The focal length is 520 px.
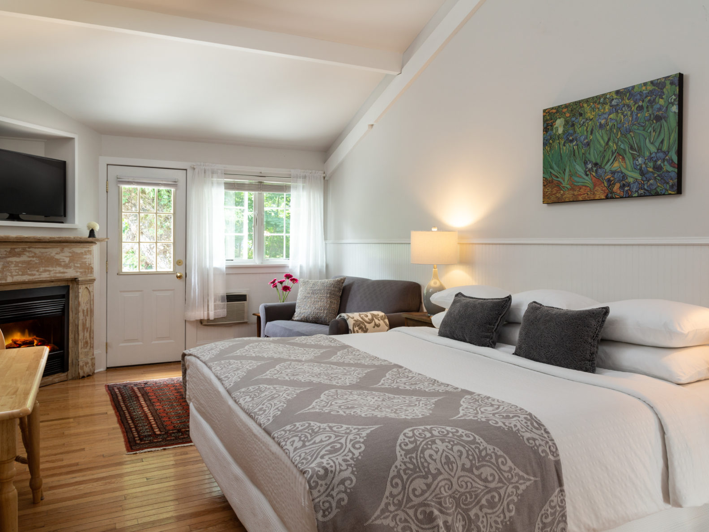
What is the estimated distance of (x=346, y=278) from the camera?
16.1 feet

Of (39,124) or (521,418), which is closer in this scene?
(521,418)

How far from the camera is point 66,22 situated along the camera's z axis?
3.25 m

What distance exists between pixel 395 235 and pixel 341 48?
1.58 meters

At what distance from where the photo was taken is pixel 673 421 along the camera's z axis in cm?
164

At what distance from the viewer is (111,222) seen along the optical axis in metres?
5.07

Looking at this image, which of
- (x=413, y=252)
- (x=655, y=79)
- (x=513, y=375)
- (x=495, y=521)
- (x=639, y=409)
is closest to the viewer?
(x=495, y=521)

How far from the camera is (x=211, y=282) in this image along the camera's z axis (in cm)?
536

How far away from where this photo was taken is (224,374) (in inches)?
84.9

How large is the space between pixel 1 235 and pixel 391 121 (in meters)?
3.17

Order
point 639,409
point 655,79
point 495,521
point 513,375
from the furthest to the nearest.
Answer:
point 655,79 → point 513,375 → point 639,409 → point 495,521

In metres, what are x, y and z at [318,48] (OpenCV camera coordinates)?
(-0.27, -1.64, 3.94)

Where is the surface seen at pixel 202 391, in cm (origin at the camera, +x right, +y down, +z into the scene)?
(-68, 56, 237)

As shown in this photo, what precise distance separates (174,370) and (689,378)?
440 centimetres

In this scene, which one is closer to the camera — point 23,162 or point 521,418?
point 521,418

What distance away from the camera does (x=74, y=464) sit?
282 centimetres

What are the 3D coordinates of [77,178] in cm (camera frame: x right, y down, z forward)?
(-241, -76, 460)

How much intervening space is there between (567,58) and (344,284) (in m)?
2.72

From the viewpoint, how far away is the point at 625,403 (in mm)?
1644

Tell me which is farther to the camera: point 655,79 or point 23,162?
point 23,162

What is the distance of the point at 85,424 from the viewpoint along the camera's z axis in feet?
11.3

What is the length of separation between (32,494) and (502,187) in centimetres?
301

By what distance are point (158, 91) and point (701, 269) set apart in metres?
4.04
